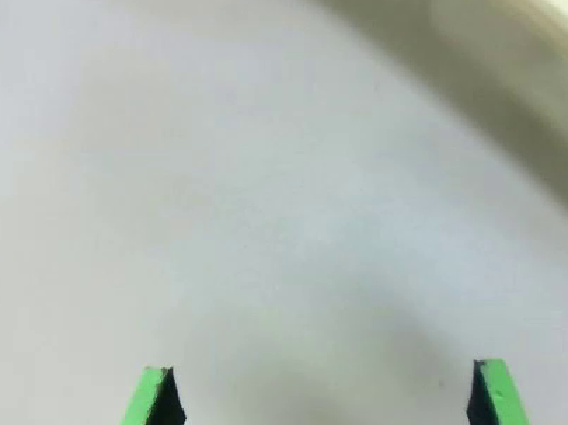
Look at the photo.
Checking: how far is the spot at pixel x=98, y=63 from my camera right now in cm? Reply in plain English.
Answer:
It's roughly 33.3 centimetres from the lens.
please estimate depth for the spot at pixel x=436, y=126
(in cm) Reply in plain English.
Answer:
Estimated at 29.8 centimetres.
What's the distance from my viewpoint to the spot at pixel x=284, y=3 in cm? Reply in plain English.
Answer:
32.0 centimetres or so.
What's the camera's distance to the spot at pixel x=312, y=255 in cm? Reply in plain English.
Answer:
Estimated at 29.9 centimetres.
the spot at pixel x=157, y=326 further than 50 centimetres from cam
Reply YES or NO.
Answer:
NO
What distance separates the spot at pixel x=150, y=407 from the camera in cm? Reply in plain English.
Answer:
The spot at pixel x=150, y=407 sits about 11.5 centimetres away.
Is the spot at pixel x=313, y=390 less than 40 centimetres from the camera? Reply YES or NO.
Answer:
YES
